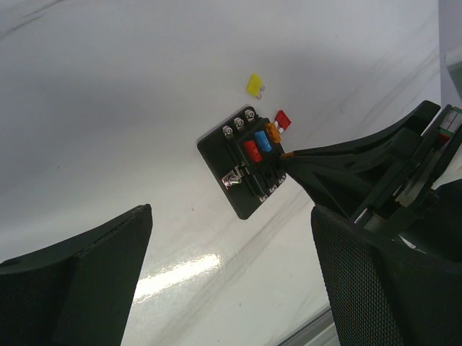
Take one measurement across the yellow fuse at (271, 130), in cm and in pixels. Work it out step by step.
Real span ~ 2.0 cm
Edge pixels: (268, 123), (277, 143)
Apparent span = sqrt((277 - 268)**2 + (143 - 123)**2) = 22 px
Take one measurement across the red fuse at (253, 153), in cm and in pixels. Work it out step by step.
Real span ~ 2.0 cm
Edge pixels: (248, 141), (257, 161)
Apparent span = sqrt((257 - 248)**2 + (161 - 141)**2) = 22 px
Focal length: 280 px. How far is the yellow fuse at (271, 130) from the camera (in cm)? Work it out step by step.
Distance = focal length * real span / apparent span = 280 * 2.0 / 22 = 25.5 cm
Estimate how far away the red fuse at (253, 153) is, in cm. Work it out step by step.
Distance = focal length * real span / apparent span = 280 * 2.0 / 22 = 25.5 cm
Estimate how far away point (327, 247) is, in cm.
12.7
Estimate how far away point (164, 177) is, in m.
0.221
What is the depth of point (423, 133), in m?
0.168
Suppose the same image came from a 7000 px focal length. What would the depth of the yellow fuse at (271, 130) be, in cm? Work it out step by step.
Distance = focal length * real span / apparent span = 7000 * 2.0 / 22 = 636.4 cm
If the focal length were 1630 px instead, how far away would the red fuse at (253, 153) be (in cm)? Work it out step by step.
Distance = focal length * real span / apparent span = 1630 * 2.0 / 22 = 148.2 cm
